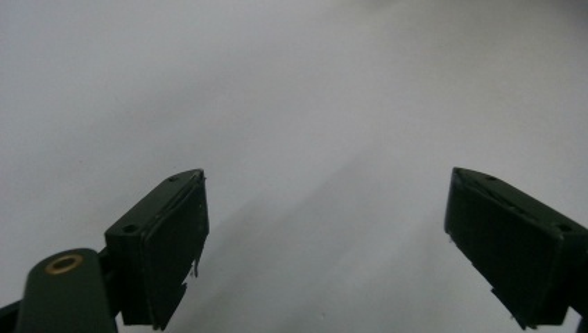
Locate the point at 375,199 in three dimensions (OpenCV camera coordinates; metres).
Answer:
(0.037, 0.015, 0.139)

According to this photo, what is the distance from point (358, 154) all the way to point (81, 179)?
4.94 inches

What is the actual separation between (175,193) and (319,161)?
80 mm

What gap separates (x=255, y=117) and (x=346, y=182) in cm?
5.5

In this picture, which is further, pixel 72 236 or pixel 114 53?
pixel 114 53

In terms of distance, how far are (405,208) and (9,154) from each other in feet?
0.582

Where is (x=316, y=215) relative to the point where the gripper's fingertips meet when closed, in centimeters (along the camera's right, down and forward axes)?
(0.0, 1.4, 2.0)

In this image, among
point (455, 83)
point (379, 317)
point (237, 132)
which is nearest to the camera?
point (379, 317)

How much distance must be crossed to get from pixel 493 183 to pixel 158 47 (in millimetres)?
167

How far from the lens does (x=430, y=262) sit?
0.129 m

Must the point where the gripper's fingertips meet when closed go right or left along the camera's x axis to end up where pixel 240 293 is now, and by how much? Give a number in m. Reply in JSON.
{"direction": "left", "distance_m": 0.030}

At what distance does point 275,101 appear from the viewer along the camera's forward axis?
156 millimetres

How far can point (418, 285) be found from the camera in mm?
125

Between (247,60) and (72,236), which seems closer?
(72,236)

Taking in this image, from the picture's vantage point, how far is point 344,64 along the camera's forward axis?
172 millimetres

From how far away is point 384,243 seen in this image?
0.429 feet

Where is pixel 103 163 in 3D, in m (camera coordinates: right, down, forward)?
(-0.085, -0.002, 0.133)

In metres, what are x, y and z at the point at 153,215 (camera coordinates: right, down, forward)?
(-0.031, 0.011, 0.067)

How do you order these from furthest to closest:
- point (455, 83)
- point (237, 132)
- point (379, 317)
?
point (455, 83)
point (237, 132)
point (379, 317)

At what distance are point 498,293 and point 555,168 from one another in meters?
0.121

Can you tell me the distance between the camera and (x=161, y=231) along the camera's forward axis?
0.066m

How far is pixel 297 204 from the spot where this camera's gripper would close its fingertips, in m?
0.024

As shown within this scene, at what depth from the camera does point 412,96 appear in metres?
0.167

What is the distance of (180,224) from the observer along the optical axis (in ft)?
0.250

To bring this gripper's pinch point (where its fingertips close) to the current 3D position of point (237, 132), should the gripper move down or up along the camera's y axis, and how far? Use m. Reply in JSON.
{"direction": "up", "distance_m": 0.024}

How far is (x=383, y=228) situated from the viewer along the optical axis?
0.438 ft

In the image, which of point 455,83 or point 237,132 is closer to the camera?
point 237,132
